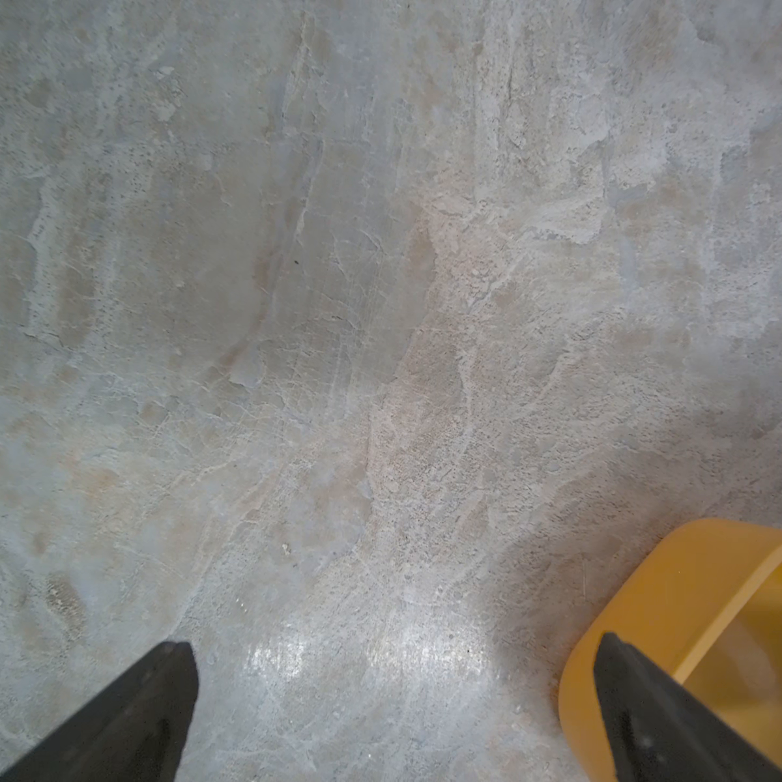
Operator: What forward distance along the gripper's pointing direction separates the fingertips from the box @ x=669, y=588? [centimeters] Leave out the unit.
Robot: 7.6
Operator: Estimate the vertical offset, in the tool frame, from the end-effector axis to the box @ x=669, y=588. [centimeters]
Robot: 6.8 down
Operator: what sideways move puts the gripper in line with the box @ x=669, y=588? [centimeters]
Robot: 12.0 right
